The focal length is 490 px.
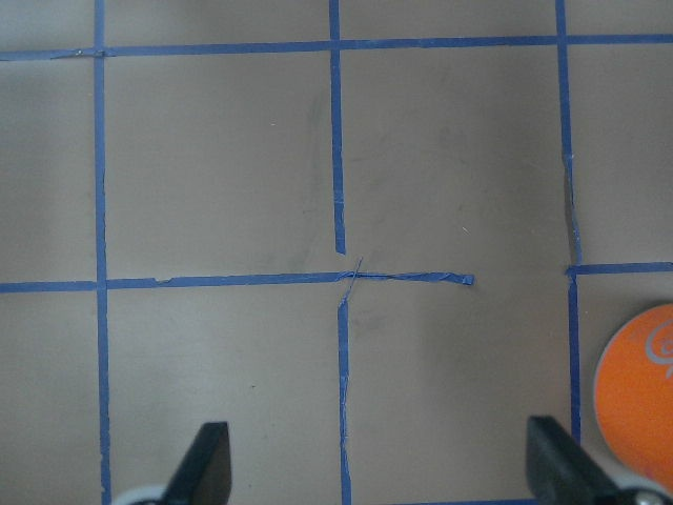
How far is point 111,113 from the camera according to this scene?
19.62 inches

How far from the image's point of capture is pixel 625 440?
0.451 meters

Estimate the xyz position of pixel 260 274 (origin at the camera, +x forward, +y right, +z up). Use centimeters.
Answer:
(49.9, -7.9, -2.0)

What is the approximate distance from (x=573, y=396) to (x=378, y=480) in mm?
219

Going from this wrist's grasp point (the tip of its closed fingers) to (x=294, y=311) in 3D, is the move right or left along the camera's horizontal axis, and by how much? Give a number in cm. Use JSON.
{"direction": "left", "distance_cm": 5.6}

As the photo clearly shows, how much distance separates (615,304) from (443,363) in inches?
7.43

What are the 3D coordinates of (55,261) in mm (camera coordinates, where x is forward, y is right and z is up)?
(496, -288, -8)

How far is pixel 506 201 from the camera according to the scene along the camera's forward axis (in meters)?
0.504

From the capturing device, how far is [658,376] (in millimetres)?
446

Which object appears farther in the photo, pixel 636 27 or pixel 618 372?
pixel 636 27

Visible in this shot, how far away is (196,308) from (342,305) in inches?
5.87

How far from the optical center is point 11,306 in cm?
49.5

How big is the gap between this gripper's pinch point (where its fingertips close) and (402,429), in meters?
0.364

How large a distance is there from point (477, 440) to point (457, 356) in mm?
89

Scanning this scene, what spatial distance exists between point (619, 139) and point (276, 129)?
1.170 ft

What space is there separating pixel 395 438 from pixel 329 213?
24.0 centimetres

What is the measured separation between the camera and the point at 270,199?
1.641ft

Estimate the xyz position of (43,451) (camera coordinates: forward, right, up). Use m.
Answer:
(0.494, -0.299, -0.201)

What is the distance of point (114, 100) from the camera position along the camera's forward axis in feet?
1.635

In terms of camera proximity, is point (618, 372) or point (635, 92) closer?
point (618, 372)

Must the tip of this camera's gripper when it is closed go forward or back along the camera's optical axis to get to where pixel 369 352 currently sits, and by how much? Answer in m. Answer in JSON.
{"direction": "forward", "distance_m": 0.340}

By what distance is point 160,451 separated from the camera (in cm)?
49.6

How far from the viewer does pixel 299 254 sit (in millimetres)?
500

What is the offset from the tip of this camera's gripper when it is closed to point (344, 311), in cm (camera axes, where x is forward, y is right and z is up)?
(34.0, -0.6, -0.2)
